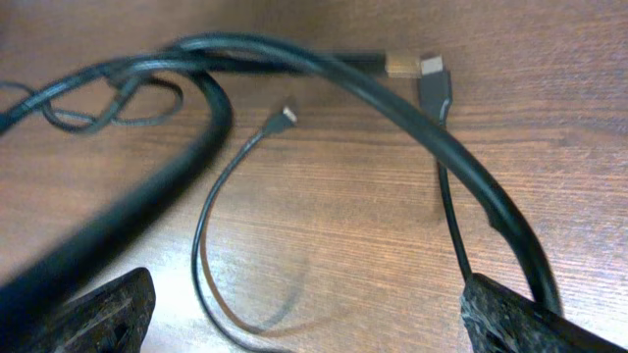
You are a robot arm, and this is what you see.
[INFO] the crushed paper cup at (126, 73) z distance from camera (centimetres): No crushed paper cup visible
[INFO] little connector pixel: (287, 114)
